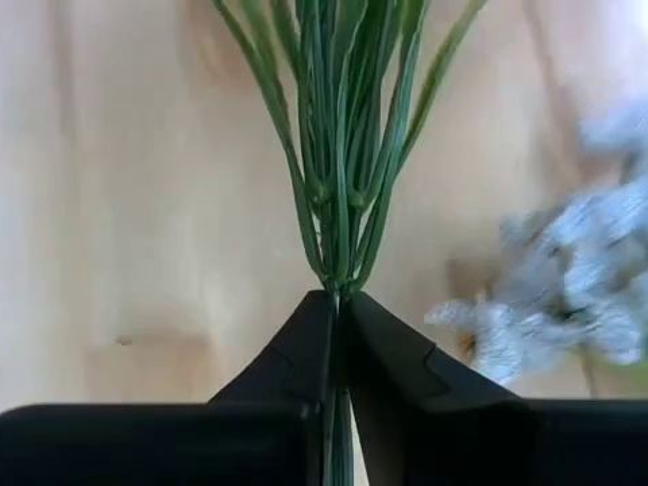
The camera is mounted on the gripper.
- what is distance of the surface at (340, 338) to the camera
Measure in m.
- 0.096 meters
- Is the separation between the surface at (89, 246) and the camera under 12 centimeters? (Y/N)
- N
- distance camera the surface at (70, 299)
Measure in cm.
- 14.6 centimeters
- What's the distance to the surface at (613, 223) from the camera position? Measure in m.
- 0.126 meters
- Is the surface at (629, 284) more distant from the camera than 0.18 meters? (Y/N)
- N
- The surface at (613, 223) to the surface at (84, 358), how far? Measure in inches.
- 6.7 inches
